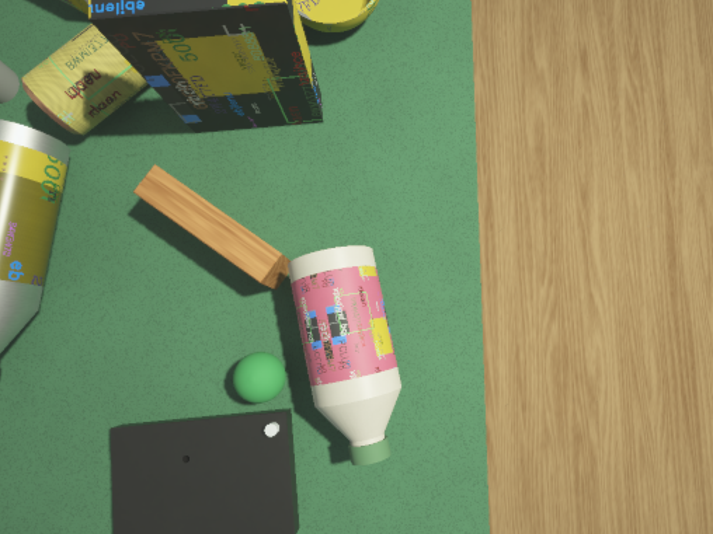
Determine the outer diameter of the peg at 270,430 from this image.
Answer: 0.9 centimetres.
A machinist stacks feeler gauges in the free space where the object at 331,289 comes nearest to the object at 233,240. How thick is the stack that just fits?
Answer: 0.6 centimetres.
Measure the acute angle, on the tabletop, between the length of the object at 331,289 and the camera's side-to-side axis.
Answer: 79°.
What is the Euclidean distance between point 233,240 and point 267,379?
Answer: 10.6 centimetres.
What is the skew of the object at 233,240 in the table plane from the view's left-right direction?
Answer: 36°.
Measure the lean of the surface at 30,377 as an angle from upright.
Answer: 90°.
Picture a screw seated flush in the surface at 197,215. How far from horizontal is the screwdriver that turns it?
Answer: 90°.
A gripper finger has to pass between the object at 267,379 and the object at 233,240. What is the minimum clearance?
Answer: 5.1 centimetres.
